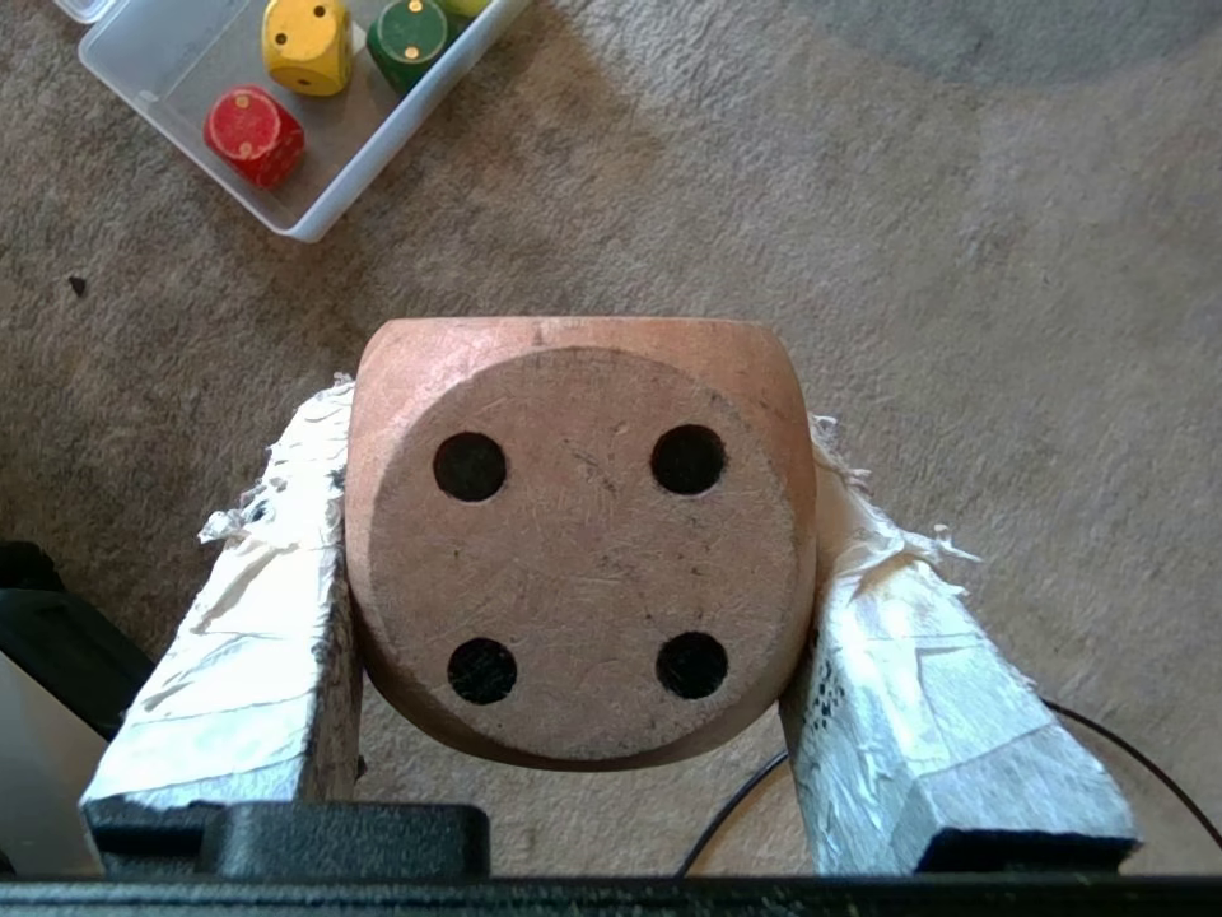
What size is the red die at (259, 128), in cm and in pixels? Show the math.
Real size ≈ 4.8 cm
Opposite edges: (230, 163), (280, 105)
Size in the image = √((280 - 230)² + (163 - 105)²) = 77 px
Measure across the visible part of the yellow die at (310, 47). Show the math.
Real size ≈ 5.5 cm
Opposite edges: (262, 47), (350, 47)
Size in the image = 350 - 262 = 88 px
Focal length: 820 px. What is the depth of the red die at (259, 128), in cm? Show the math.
Depth = focal length · real size / size in the image = 820 · 4.8 / 77 = 51.1 cm
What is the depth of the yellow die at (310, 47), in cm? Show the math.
Depth = focal length · real size / size in the image = 820 · 5.5 / 88 = 51.2 cm
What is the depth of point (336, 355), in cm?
57.1
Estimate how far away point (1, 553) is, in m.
0.501
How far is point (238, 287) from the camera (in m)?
0.570
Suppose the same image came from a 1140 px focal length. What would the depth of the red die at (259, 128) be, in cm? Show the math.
Depth = focal length · real size / size in the image = 1140 · 4.8 / 77 = 71.1 cm
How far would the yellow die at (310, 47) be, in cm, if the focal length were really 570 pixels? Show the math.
Depth = focal length · real size / size in the image = 570 · 5.5 / 88 = 35.6 cm
